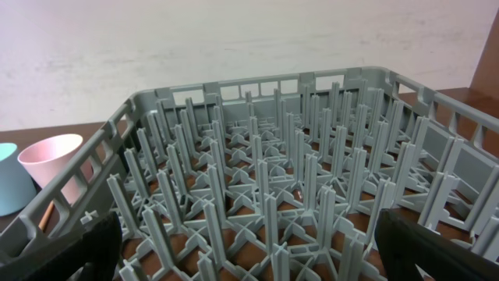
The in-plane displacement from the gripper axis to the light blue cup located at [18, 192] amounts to 32.3 centimeters left and 14.3 centimeters down.
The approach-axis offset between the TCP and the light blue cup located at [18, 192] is 21.5 centimeters.
